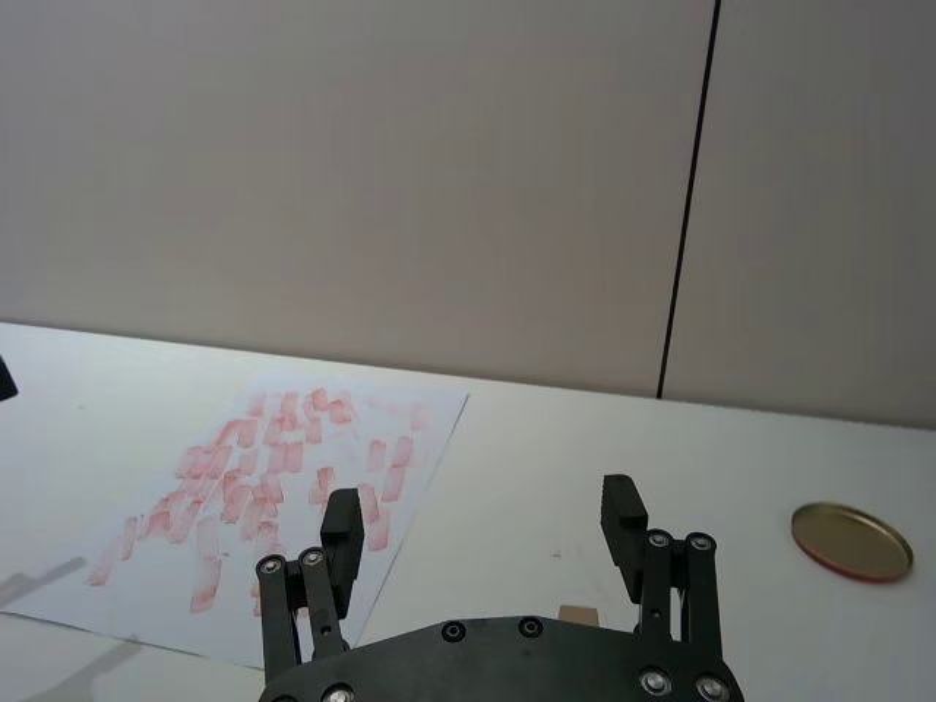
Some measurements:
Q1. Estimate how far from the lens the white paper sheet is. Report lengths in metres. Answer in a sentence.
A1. It's roughly 0.355 meters from the lens.

